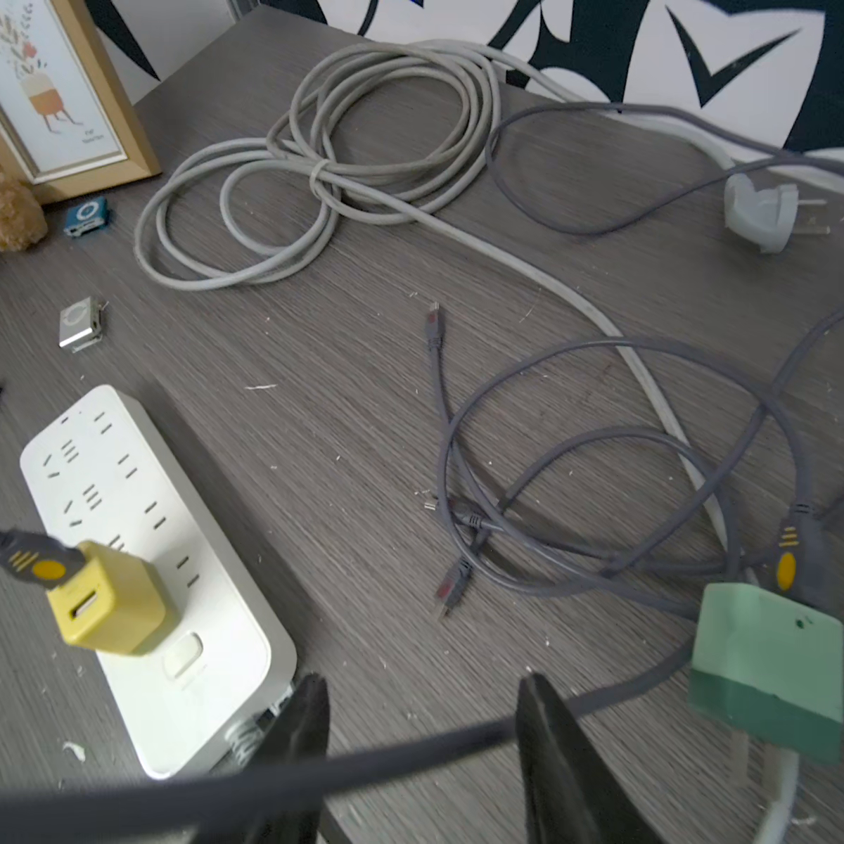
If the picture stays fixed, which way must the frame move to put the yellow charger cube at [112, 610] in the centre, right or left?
left
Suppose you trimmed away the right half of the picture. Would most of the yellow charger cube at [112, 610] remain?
yes
